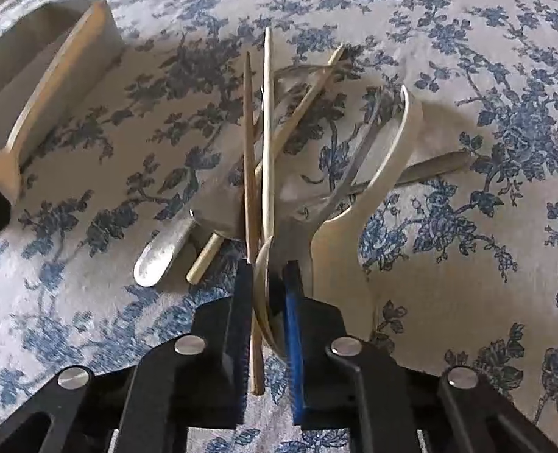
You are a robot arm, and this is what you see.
Between the point at column 134, row 30 and the point at column 459, row 198, the one that lies farther from the camera is the point at column 134, row 30.
The point at column 122, row 449 appears at a camera distance of 52 mm.
Of the point at column 435, row 332 and the point at column 517, row 10, nearest the camera position is the point at column 435, row 332.
The point at column 543, row 361 sits 123 mm from the camera.
